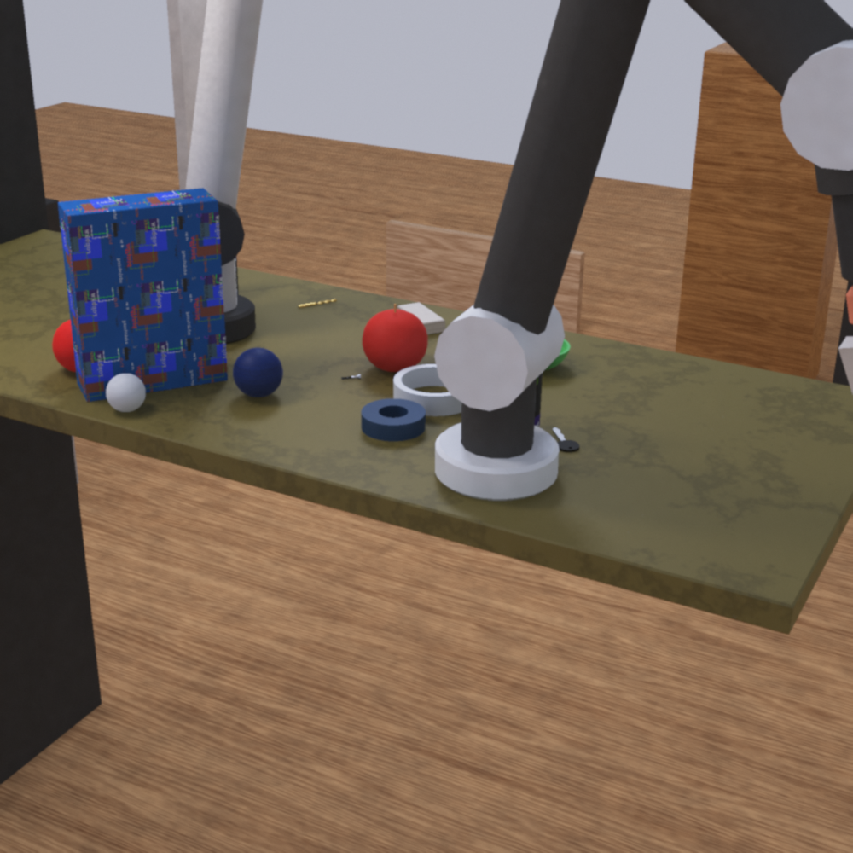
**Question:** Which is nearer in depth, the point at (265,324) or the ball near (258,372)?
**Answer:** The ball near (258,372).

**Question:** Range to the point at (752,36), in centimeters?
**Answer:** 106 cm.

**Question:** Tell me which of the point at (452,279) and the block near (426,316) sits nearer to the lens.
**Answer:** The block near (426,316).

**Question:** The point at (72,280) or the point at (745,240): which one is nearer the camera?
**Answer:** The point at (72,280).

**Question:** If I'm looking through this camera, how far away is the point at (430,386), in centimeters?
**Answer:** 156 cm.

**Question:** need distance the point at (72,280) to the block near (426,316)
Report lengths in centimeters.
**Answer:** 47 cm.

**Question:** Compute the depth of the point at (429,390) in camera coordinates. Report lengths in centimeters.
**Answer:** 155 cm.

